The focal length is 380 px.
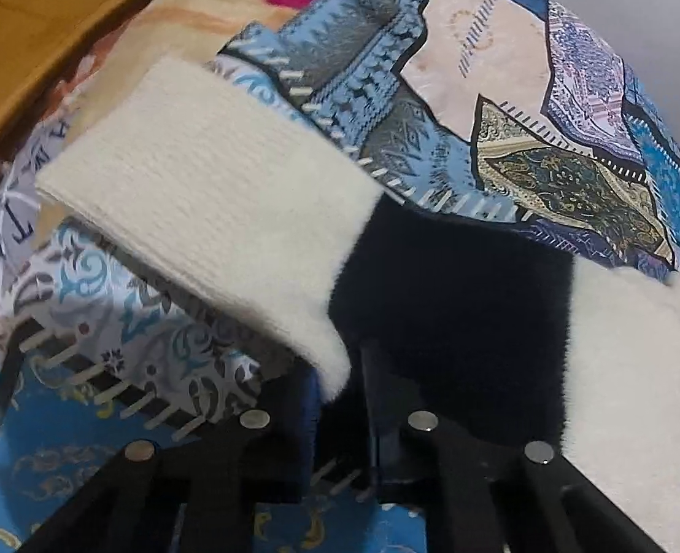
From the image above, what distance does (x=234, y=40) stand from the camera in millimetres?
152

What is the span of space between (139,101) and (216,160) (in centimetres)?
4.2

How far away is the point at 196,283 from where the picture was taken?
0.366 ft

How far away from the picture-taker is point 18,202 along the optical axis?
16.3 cm

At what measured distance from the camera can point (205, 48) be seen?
0.177m

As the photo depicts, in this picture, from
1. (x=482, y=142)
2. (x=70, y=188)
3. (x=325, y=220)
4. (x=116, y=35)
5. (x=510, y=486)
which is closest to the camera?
(x=510, y=486)

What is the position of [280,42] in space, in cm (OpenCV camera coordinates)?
(-3.1, -12.1, 16.7)

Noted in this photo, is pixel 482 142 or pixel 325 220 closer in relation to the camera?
pixel 325 220

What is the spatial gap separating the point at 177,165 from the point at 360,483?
131mm

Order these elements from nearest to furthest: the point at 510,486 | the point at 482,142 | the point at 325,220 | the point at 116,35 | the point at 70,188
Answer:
the point at 510,486 < the point at 70,188 < the point at 325,220 < the point at 116,35 < the point at 482,142

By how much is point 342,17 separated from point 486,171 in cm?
16.5

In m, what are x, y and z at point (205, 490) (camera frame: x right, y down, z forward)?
(-0.025, 0.040, 0.059)

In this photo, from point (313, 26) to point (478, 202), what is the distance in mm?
168

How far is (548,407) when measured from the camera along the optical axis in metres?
0.112

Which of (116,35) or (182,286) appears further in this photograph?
(116,35)

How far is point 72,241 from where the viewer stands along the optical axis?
10.2 cm

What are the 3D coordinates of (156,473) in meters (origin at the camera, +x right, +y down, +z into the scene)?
(-0.037, 0.040, 0.063)

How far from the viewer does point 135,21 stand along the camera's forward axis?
0.183 m

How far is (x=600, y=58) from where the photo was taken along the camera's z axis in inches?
15.36

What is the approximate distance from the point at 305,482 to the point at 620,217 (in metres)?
0.363

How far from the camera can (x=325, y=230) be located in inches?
5.50

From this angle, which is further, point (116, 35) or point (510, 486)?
point (116, 35)

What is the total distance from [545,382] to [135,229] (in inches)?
5.76
